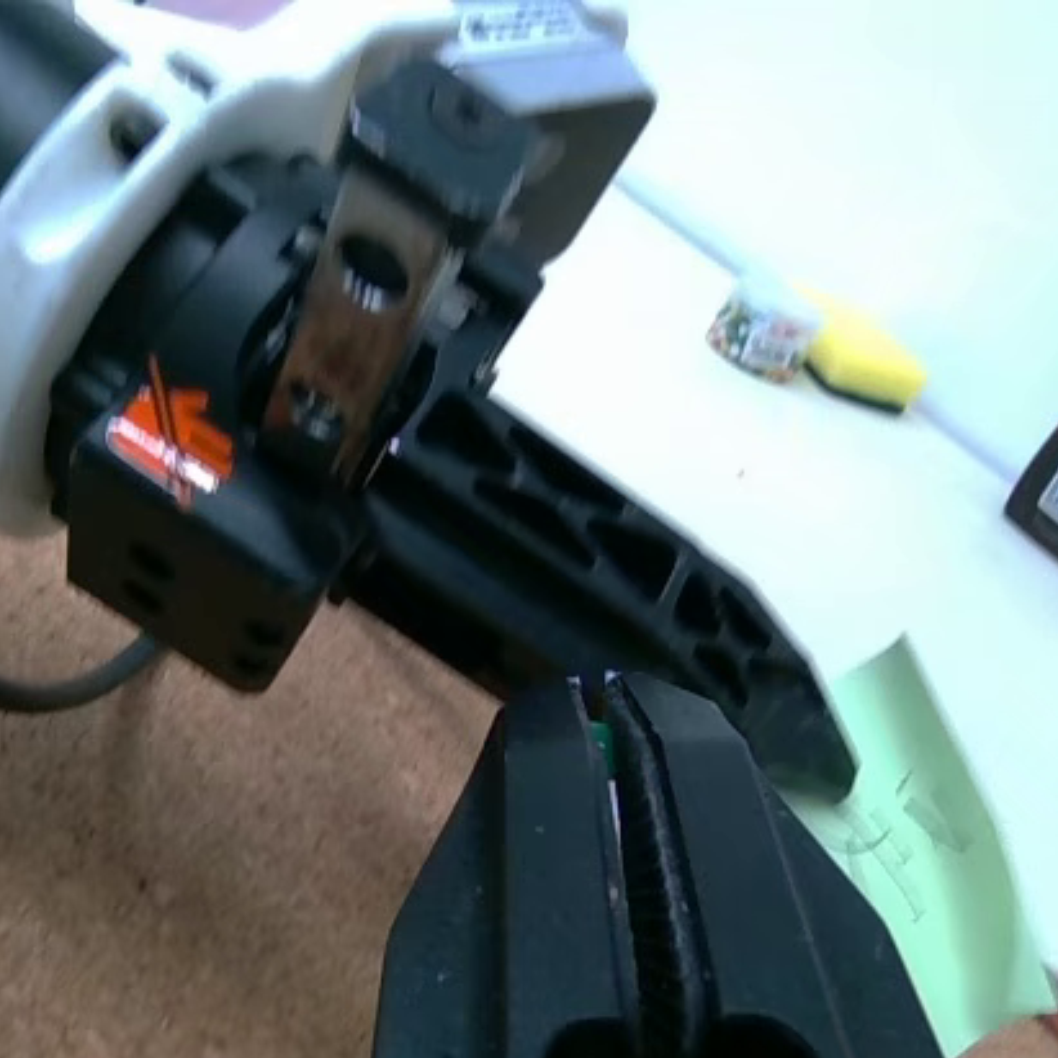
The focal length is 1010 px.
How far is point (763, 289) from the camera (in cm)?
58.1
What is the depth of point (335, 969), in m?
0.18
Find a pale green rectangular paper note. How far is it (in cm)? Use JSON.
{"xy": [912, 837], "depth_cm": 14.0}
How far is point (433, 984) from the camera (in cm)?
6.2
